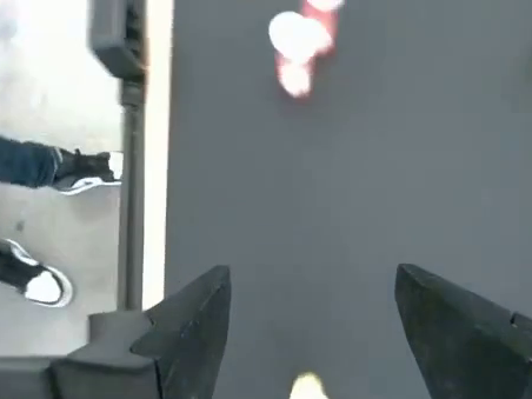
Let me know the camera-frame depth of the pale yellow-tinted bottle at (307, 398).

23 centimeters

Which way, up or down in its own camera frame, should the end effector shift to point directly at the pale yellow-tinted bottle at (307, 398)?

down

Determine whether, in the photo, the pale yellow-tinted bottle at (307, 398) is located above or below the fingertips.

below

